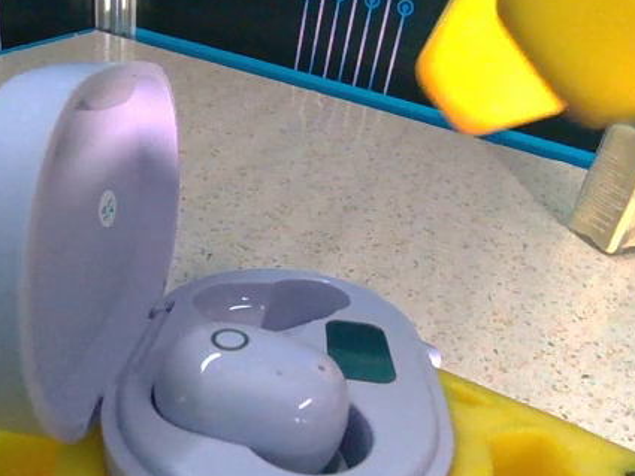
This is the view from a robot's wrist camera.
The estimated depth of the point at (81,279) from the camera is 6.5 cm.
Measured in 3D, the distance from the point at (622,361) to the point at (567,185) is 21.7 cm.
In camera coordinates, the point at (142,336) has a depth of 7.7 cm.
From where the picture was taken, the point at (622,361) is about 32.0 cm away.
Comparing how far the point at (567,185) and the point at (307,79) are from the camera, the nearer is the point at (567,185).
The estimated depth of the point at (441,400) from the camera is 7.1 cm.
